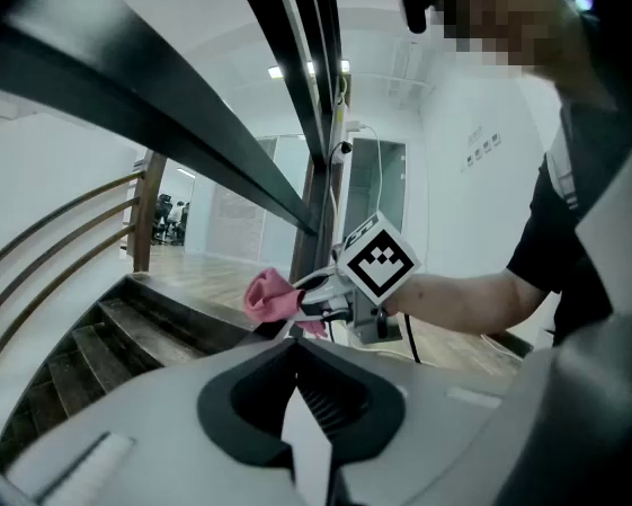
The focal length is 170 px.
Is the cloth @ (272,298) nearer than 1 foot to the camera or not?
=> Yes
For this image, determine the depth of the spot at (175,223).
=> 10.9 feet
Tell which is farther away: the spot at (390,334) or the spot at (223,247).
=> The spot at (223,247)
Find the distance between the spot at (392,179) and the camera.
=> 7.9 feet
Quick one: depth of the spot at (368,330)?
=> 0.7 feet
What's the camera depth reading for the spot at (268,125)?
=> 8.4 feet
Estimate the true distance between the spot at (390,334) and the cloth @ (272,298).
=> 0.5 feet
